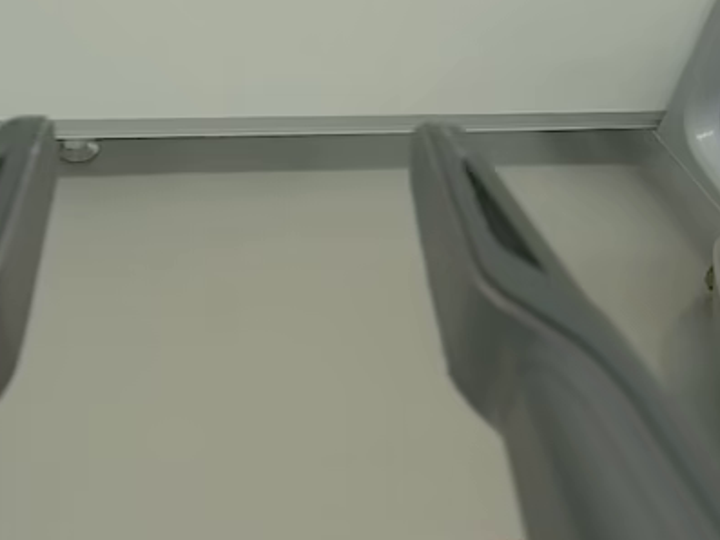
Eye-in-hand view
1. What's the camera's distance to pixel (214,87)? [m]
0.740 m
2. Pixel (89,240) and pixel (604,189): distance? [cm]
51.2 cm
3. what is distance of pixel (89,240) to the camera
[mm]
748 mm
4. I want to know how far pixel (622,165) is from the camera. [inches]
37.8 in
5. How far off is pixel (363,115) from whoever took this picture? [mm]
809 mm
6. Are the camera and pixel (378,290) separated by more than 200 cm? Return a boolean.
False
